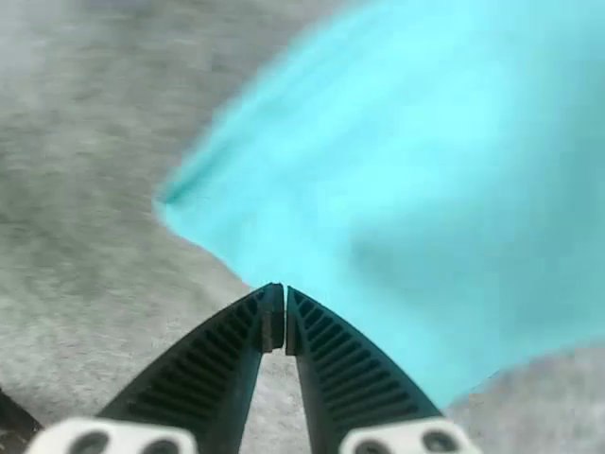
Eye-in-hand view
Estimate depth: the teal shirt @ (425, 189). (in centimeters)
17.4 cm.
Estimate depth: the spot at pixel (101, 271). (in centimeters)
19.6 cm.
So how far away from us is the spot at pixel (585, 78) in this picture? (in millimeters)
153 mm.
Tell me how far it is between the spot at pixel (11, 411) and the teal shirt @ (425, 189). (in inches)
10.0 in.
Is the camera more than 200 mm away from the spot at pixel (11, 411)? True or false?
True.
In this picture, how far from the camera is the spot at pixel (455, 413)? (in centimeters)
23.4 cm.
